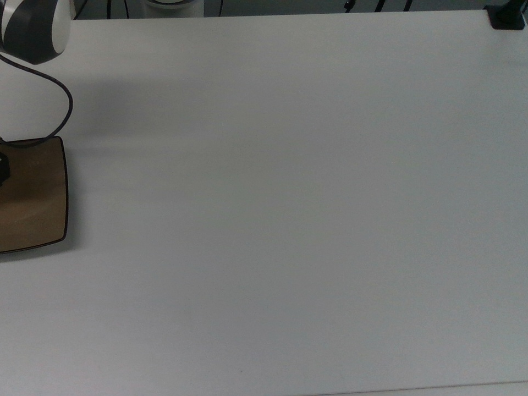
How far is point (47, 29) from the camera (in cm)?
61.0
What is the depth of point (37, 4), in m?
0.598
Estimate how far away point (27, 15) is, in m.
0.598
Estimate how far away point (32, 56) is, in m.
0.628
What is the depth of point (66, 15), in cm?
63.2
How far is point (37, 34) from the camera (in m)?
0.606
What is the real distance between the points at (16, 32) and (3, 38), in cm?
2.5
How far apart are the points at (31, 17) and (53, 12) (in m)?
0.028
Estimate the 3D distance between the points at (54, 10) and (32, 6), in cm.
2.6
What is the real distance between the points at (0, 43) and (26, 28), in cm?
4.9
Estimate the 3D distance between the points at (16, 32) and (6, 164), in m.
0.217
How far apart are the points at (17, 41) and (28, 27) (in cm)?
2.6
